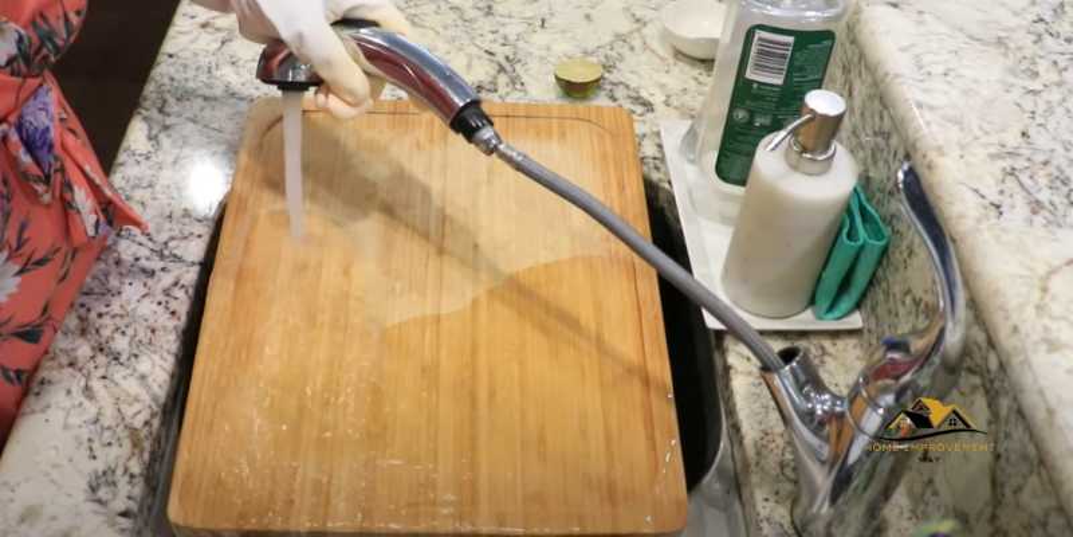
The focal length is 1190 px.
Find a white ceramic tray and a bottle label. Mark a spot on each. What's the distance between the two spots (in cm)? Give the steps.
White ceramic tray: at (719, 235), depth: about 108.7 cm
Bottle label: at (769, 90), depth: about 100.8 cm
Difference across the image: about 12.4 cm
Depth difference = 108.7 - 100.8 = 7.9 cm
Total distance = sqrt(difference across the image^2 + depth difference^2) = sqrt(12.4^2 + 7.9^2) = 14.7 cm
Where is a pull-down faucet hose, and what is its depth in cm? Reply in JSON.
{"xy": [635, 243], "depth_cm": 89.1}
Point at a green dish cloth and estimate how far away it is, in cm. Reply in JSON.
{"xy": [851, 259], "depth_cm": 97.6}
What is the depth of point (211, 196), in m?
1.109
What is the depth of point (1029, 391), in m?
0.747
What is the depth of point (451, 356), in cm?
97.5
